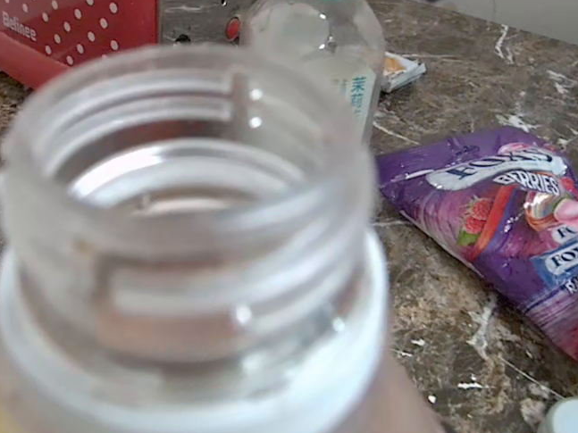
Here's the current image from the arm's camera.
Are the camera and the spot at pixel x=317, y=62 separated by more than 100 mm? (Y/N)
Y
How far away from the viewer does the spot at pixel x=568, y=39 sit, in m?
0.711 m
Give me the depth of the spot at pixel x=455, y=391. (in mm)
302 mm
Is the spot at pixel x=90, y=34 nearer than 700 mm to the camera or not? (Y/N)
Y
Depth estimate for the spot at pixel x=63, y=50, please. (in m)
0.400 m
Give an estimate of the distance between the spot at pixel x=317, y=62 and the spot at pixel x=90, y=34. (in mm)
199 mm
